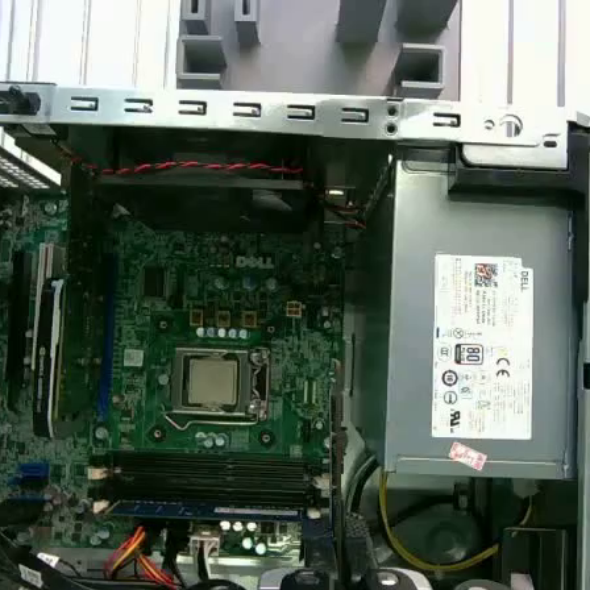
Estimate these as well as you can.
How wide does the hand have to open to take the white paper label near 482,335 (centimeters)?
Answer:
4.2
